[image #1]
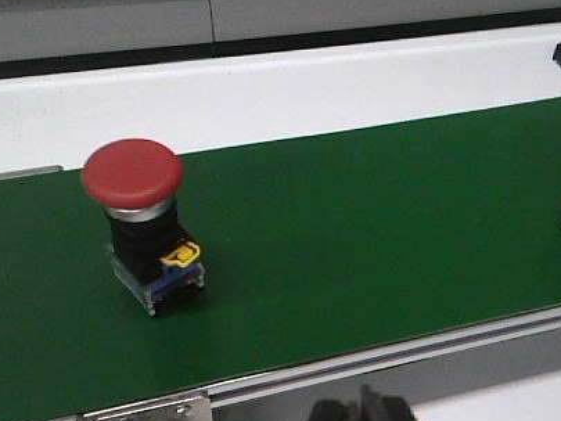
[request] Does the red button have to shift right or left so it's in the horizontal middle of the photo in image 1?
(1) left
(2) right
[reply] (2) right
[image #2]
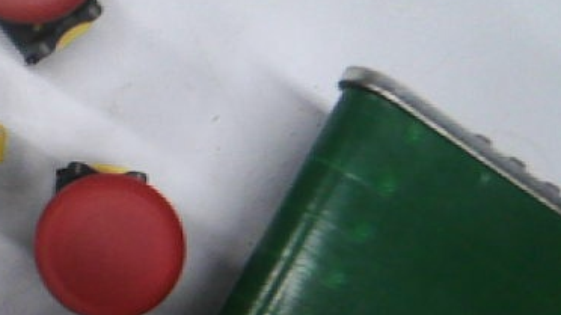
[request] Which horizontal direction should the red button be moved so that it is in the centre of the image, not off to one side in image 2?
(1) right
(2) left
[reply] (1) right
